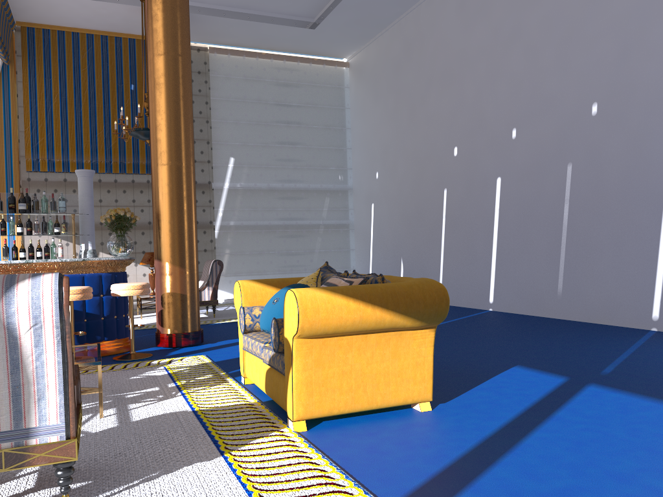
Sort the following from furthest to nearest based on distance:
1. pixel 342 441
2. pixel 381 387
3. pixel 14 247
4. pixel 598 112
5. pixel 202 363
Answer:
pixel 598 112 > pixel 14 247 > pixel 202 363 > pixel 381 387 > pixel 342 441

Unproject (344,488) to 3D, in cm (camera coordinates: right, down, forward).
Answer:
(0, 101, 249)

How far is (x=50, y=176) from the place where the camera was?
11.7 meters

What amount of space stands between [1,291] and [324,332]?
166 cm

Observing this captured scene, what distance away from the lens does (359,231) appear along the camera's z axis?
551 inches

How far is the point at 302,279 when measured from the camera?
4387 millimetres

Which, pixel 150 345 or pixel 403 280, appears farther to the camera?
pixel 150 345

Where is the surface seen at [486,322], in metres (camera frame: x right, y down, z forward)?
(1.97, 0.94, 7.93)

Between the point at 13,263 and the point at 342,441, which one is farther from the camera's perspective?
the point at 13,263

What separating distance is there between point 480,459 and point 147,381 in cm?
305

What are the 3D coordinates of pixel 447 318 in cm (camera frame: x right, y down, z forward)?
(153, 95, 853)

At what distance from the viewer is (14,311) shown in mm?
2112

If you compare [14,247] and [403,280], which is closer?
[403,280]

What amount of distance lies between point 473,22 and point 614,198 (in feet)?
13.9

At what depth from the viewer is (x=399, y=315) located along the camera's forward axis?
339 cm

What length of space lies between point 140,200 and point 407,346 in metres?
10.2

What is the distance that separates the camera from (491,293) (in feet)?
30.9

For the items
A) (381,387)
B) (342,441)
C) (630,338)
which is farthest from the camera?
(630,338)

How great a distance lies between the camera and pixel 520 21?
28.2 feet

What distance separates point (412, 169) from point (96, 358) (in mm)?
8727

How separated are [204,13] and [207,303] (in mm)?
5957

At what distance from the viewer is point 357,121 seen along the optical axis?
13.9m

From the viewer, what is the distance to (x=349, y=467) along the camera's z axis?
275cm
